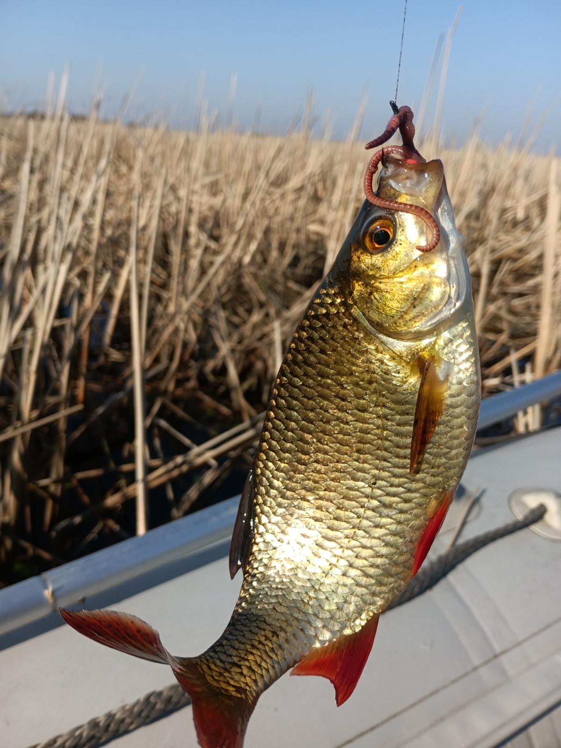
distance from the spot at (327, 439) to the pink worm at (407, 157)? 10.3 centimeters.
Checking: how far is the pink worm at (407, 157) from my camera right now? 25.7 centimeters.
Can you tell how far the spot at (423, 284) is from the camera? 26.2 centimeters.
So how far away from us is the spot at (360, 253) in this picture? 26.4 centimeters.
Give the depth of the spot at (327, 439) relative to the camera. 25.2 centimeters.
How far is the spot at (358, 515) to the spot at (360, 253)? 9.3 centimeters.
